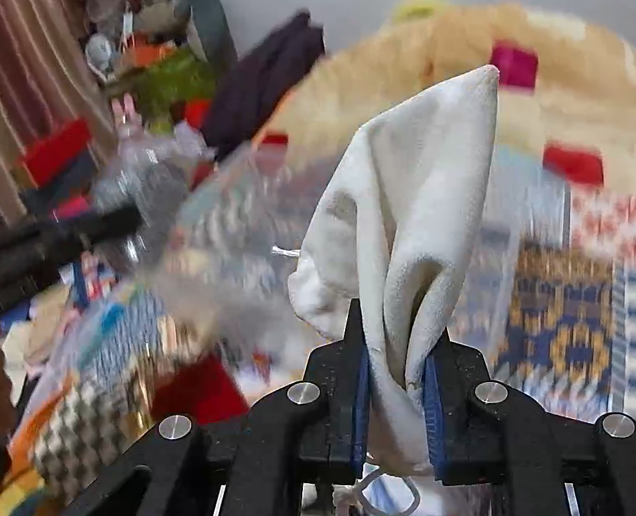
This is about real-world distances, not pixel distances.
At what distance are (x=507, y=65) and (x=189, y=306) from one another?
0.615 m

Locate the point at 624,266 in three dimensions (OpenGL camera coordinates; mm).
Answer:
(235, -13, -258)

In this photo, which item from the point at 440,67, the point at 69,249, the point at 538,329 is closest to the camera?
the point at 69,249

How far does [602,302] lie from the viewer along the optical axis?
0.816ft

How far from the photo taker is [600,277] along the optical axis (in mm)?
262

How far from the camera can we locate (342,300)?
0.130 metres

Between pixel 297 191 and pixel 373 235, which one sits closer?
pixel 373 235

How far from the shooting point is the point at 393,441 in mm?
104

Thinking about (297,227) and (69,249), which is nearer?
(69,249)

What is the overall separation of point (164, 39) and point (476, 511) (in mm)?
2025

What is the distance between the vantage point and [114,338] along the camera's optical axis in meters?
0.351

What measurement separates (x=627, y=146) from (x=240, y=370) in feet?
1.913

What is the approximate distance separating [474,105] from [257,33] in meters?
1.874

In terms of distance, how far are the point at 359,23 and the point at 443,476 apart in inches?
66.82

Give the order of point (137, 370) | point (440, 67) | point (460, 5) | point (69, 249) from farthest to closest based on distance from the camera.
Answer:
1. point (460, 5)
2. point (440, 67)
3. point (137, 370)
4. point (69, 249)

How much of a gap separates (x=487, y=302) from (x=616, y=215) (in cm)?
23.6

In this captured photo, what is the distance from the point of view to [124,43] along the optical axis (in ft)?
5.141

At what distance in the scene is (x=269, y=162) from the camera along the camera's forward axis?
1.254 feet

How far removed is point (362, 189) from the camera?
11.5 centimetres

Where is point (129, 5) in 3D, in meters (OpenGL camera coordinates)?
(-0.993, 1.179, -1.610)

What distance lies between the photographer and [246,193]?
1.286 feet

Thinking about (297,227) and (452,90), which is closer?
(452,90)

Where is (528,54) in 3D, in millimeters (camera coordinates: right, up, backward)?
(349, 344, -574)
